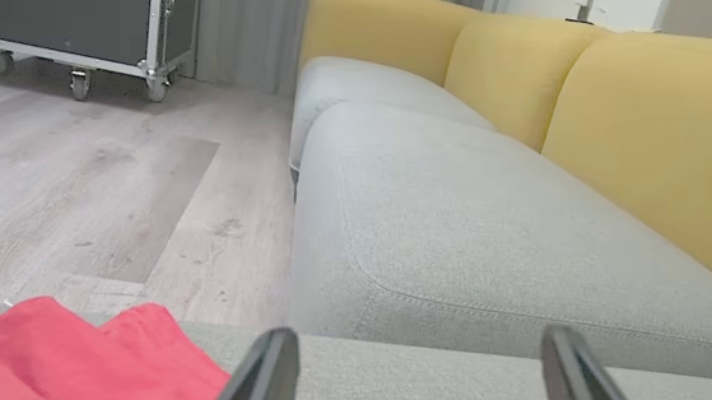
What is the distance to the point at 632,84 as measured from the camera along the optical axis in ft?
4.232

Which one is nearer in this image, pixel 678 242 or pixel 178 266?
pixel 678 242

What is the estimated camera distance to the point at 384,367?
1.196 feet

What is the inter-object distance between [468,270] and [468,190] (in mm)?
266

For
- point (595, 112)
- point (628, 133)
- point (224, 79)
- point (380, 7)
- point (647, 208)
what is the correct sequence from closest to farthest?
point (647, 208) < point (628, 133) < point (595, 112) < point (380, 7) < point (224, 79)

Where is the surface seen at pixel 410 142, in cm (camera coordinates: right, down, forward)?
(10.1, -10.2, 114.4)

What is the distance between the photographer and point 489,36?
2.289m

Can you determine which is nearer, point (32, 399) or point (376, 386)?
point (32, 399)

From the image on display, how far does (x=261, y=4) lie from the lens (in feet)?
11.640

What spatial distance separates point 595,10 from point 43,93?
2.022m

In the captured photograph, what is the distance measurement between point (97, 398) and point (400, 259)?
40.2 cm

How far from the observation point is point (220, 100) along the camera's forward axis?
10.191ft

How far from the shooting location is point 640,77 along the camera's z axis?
1270mm

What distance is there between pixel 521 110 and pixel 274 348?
178.9cm

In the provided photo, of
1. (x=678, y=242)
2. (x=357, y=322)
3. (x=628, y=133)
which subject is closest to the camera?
(x=357, y=322)

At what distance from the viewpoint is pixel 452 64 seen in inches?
106.84

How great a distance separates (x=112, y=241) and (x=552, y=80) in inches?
45.29

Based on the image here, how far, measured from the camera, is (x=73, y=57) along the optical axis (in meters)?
2.453

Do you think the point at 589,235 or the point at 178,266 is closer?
the point at 589,235

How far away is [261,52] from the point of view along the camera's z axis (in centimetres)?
360.6

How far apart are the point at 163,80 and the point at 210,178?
0.946 meters

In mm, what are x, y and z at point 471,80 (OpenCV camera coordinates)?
(437, -438, 2378)

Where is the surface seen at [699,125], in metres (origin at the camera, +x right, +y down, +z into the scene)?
(0.581, -0.128, 1.027)
